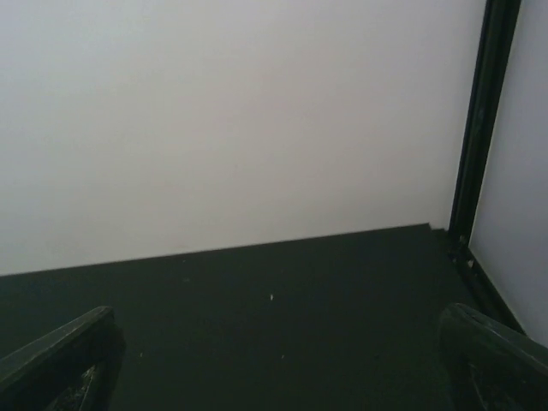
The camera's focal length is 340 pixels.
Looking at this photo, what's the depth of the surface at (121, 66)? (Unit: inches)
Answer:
Roughly 19.3 inches.
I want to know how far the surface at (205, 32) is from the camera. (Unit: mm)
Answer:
Roughly 462 millimeters.
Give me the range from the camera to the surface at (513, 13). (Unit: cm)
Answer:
Roughly 41.4 centimeters.
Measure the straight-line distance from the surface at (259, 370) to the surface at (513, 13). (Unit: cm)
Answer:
Roughly 57.2 centimeters.
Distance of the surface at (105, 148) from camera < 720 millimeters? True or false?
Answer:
True.
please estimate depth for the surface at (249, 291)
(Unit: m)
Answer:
Roughly 0.591 meters.
